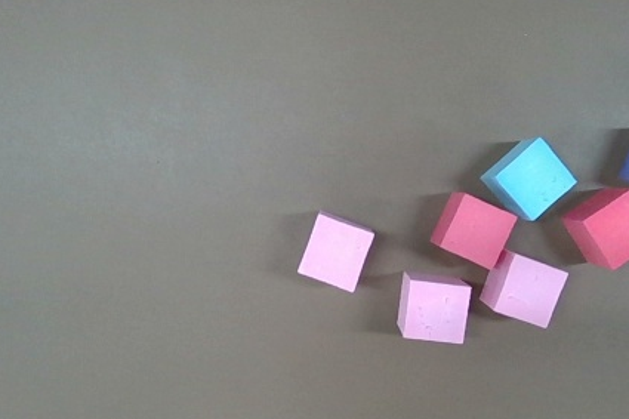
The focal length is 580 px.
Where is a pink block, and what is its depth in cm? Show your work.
Location: (336, 250)
Opposite edges: (325, 281), (347, 221)
Apparent span = √((347 − 325)² + (281 − 221)²) = 64 px
True span ≈ 6.4 cm
Distance = focal length × true span ÷ apparent span = 580 × 6.4 ÷ 64 = 58.0 cm
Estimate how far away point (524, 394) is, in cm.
65.9
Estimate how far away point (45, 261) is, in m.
0.625
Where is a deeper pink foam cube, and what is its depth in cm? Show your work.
Location: (474, 228)
Opposite edges: (441, 214), (505, 244)
Apparent span = √((505 − 441)² + (244 − 214)²) = 71 px
True span ≈ 7.3 cm
Distance = focal length × true span ÷ apparent span = 580 × 7.3 ÷ 71 = 59.6 cm
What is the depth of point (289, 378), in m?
0.648
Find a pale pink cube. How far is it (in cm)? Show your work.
Location: (524, 287)
Opposite edges: (489, 276), (557, 301)
Apparent span = √((557 − 489)² + (301 − 276)²) = 72 px
True span ≈ 7.3 cm
Distance = focal length × true span ÷ apparent span = 580 × 7.3 ÷ 72 = 58.8 cm
